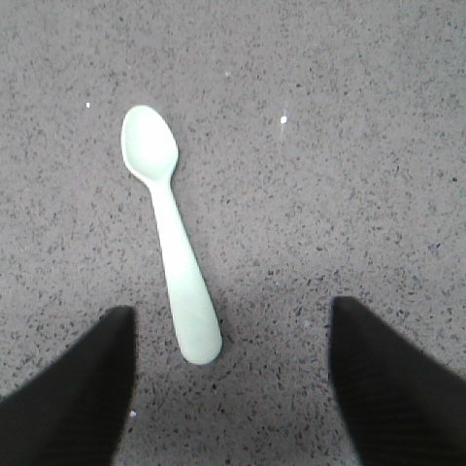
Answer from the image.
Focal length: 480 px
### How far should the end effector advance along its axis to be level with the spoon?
7.5 inches

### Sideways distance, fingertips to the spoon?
left 1.8 inches

